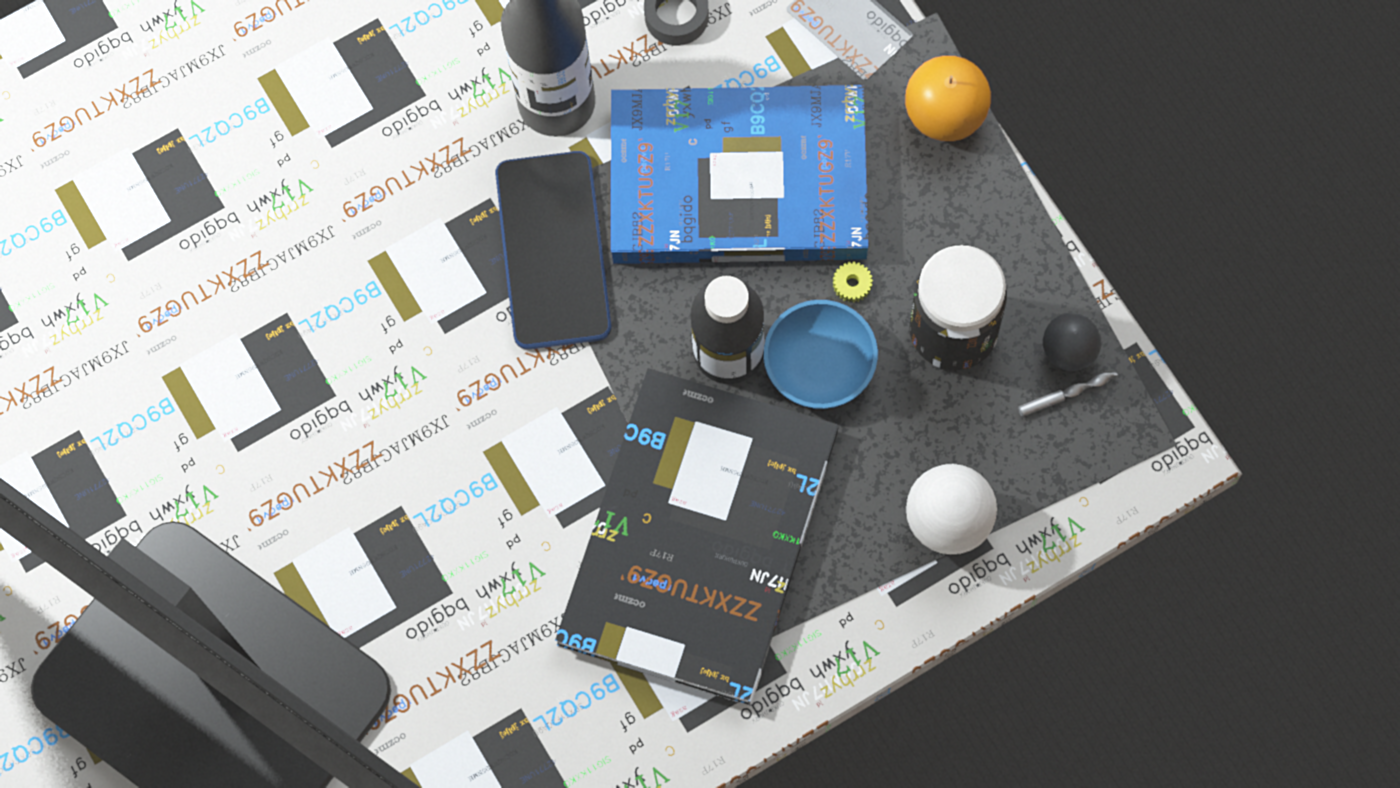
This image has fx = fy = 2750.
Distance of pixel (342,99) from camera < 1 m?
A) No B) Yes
A
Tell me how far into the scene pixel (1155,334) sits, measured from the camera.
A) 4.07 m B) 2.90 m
B
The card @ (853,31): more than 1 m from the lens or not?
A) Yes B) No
A
